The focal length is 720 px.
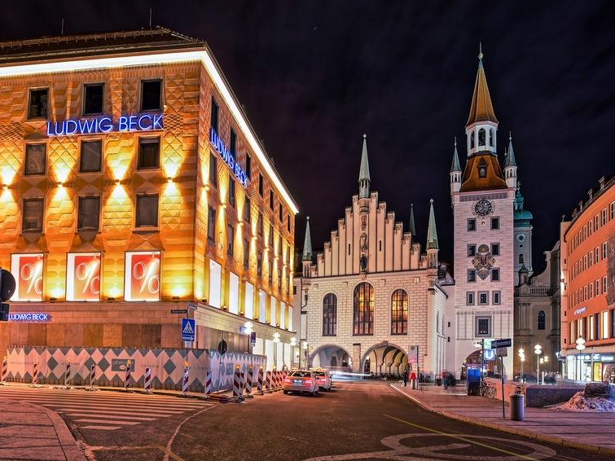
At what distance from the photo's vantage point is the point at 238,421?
677 inches

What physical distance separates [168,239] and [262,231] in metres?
18.6

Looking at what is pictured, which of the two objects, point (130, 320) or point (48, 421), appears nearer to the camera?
point (48, 421)

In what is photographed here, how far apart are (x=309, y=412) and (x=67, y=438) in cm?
1042

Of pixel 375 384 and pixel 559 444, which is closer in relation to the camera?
pixel 559 444

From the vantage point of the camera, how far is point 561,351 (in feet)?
228

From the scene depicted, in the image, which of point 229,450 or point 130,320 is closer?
point 229,450

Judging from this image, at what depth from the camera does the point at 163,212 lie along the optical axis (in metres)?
34.6

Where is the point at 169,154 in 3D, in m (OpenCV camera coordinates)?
(-6.79, -3.73, 35.01)

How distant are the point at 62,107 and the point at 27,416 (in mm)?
24540

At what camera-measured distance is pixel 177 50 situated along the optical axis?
3488cm

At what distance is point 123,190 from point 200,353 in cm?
1080

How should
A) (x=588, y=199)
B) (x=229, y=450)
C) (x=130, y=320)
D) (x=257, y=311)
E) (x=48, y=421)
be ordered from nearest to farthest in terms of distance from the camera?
1. (x=229, y=450)
2. (x=48, y=421)
3. (x=130, y=320)
4. (x=257, y=311)
5. (x=588, y=199)

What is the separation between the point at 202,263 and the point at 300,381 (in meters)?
7.64

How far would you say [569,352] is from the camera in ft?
213

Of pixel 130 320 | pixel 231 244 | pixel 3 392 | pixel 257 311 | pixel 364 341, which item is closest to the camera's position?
pixel 3 392

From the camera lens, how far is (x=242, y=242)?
150 ft

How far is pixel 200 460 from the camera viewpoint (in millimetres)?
10850

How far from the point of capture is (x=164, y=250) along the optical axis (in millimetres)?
34491

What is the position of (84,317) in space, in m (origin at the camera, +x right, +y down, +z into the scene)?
(-10.86, 4.22, 34.70)

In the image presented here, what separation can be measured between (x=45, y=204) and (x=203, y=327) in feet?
33.3

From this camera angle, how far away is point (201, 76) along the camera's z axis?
3524 cm

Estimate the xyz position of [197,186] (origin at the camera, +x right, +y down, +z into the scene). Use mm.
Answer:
(-5334, -2151, 34626)
